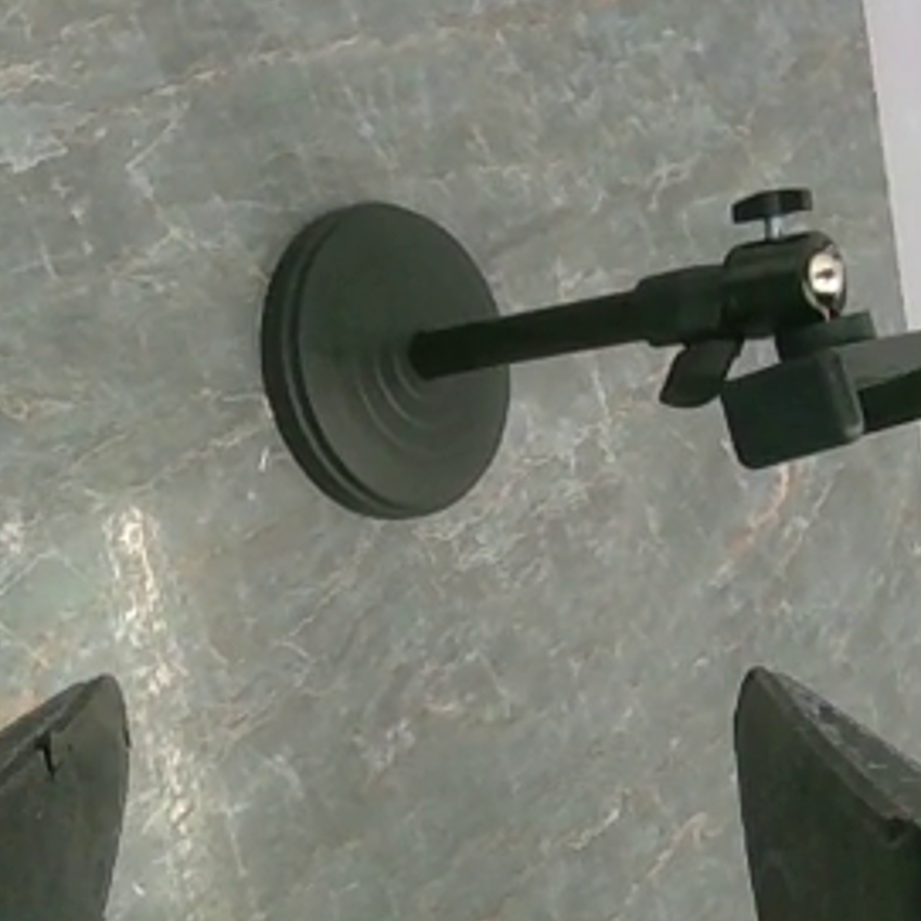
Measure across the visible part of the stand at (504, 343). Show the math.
Actual size ≈ 18.4 cm
Opposite edges: (267, 378), (845, 295)
Size in the image = √((845 - 267)² + (378 - 295)²) = 584 px
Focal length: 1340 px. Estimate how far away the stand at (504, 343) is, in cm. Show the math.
Depth = focal length · actual size / size in the image = 1340 · 18.4 / 584 = 42.2 cm
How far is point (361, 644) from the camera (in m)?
0.47
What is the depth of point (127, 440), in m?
0.40
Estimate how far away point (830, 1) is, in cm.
77.2
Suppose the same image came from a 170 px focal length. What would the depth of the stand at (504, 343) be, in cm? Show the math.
Depth = focal length · actual size / size in the image = 170 · 18.4 / 584 = 5.4 cm
